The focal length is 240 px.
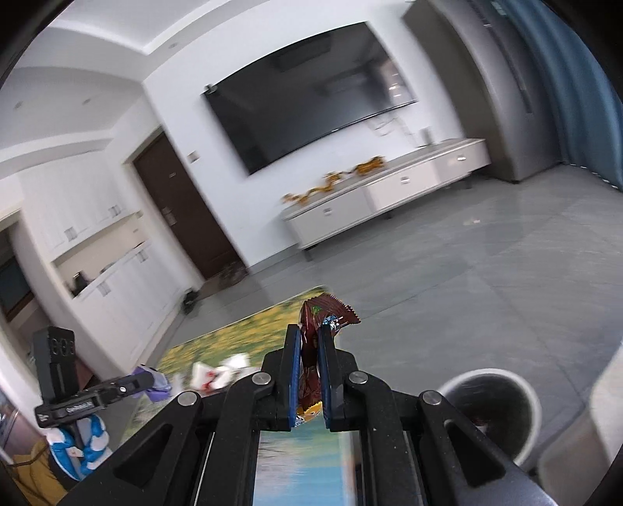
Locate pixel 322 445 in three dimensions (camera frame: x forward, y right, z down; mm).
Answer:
(240, 18, 215)

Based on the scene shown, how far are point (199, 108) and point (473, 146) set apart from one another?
7.628 feet

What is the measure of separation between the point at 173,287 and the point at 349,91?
2775 millimetres

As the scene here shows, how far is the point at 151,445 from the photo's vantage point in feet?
0.16

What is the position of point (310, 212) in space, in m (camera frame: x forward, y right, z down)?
(1.705, 0.024, -0.427)

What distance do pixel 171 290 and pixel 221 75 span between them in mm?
2383

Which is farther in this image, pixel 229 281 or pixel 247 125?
pixel 229 281

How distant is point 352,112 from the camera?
5.142 ft

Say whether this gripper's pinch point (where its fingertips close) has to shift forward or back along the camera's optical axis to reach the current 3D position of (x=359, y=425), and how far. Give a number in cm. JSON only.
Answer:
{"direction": "back", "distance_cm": 6.0}

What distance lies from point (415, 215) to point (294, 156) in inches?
41.71

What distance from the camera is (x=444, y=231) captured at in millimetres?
1307

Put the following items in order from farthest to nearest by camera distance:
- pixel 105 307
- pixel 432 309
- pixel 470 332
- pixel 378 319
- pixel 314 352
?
1. pixel 105 307
2. pixel 378 319
3. pixel 432 309
4. pixel 470 332
5. pixel 314 352

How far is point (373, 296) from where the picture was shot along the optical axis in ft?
3.82

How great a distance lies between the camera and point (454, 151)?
144.1 centimetres

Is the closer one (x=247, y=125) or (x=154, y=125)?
(x=247, y=125)

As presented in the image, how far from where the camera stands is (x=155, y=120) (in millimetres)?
1880

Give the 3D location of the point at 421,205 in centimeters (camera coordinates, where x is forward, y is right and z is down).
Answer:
(175.5, 92.6, -53.6)

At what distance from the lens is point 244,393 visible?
0.245ft

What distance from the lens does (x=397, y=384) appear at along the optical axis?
2.319 feet

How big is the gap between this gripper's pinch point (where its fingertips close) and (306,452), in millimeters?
221

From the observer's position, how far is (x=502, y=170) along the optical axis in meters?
1.34

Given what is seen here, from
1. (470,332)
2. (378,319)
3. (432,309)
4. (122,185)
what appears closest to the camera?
(470,332)

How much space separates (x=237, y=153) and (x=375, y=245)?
4.248 ft

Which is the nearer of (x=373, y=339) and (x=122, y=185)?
(x=373, y=339)

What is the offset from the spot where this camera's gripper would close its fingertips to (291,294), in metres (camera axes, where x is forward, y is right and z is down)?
(1.473, -0.107, 0.118)

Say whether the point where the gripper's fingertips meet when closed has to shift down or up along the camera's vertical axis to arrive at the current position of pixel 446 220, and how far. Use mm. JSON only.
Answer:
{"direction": "up", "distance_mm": 378}

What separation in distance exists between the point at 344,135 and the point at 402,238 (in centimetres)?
96.7
